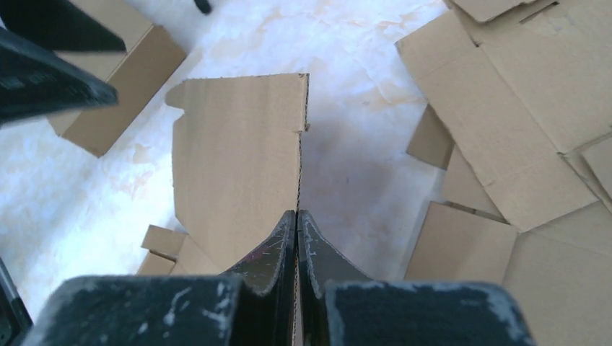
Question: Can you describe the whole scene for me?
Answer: Several pieces of brown cardboard, some flat and some folded, lie on a pale, marbled-looking surface. Black gripper fingers reach in from the bottom of the view, close to an upright piece of cardboard in the middle. More dark, blurry shapes show at the left edge, near a brown box-like piece.

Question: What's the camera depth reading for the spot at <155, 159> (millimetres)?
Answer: About 396 mm.

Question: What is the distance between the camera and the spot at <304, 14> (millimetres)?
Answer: About 386 mm.

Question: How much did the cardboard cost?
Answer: I can't tell from the photo what the cardboard cost.

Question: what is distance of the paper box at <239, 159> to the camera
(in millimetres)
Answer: About 204 mm.

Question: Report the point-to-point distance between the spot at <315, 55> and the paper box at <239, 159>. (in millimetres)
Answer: About 210 mm.

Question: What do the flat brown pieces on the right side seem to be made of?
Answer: Brown cardboard

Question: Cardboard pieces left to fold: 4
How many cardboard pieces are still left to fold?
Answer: There are 4 cardboard pieces left to fold.

